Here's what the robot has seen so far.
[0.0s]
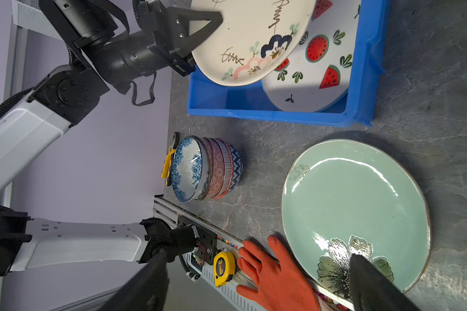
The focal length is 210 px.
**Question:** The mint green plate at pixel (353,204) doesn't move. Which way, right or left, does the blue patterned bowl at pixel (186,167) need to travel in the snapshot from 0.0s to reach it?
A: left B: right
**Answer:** B

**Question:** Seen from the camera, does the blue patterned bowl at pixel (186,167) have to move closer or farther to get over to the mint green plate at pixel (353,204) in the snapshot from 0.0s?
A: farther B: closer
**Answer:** B

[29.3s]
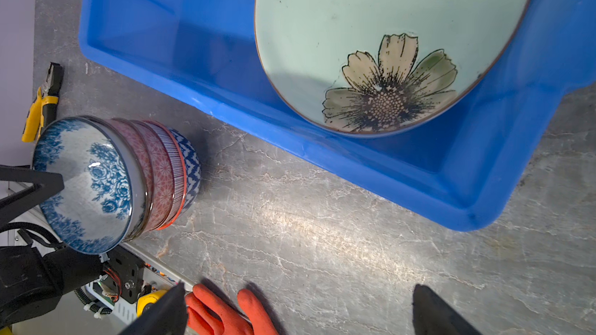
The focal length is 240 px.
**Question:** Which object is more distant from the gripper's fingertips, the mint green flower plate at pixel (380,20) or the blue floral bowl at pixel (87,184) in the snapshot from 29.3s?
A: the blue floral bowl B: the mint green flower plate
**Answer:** A

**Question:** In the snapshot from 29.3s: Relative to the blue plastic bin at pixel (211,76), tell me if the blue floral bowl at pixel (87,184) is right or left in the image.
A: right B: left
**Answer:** B

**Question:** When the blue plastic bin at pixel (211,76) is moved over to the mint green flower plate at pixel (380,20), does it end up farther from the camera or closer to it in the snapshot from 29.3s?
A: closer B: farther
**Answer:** A

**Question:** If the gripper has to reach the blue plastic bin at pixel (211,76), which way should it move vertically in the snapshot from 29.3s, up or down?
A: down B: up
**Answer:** B

